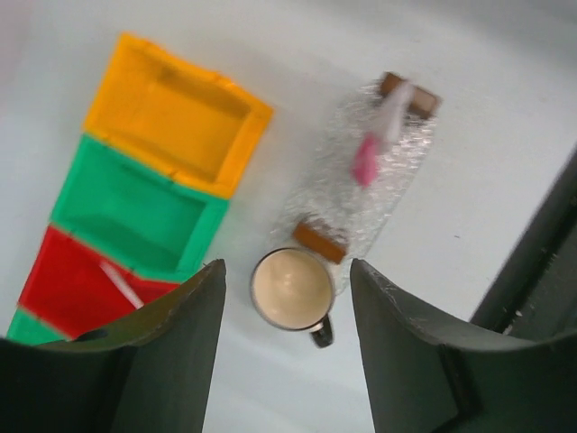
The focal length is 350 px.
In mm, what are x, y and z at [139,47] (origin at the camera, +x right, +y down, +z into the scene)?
(-166, -187, 379)

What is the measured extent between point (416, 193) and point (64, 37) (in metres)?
0.511

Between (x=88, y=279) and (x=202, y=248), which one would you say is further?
(x=88, y=279)

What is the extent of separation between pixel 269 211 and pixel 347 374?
23.6 cm

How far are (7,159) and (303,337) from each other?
0.500 m

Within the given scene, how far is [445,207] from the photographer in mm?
415

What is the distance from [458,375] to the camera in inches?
2.08

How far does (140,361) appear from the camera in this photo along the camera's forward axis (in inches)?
2.57

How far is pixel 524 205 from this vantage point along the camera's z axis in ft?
1.313

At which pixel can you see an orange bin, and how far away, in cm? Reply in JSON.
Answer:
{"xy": [171, 118], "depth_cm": 45.6}

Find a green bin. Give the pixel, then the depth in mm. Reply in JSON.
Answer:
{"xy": [136, 212], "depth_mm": 484}

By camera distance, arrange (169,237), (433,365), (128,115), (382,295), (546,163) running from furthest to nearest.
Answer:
(169,237) → (128,115) → (546,163) → (382,295) → (433,365)

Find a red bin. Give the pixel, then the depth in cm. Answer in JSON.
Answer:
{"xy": [55, 289], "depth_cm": 47.5}

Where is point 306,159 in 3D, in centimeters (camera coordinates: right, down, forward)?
(1.8, -7.4, 43.7)

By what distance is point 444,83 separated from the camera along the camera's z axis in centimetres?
40.1

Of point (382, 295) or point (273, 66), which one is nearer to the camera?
point (382, 295)

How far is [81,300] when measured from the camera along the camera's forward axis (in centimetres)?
49.0

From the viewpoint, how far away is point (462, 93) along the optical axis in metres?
0.398

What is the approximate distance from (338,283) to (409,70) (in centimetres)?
26.8

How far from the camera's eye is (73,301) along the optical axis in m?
0.480
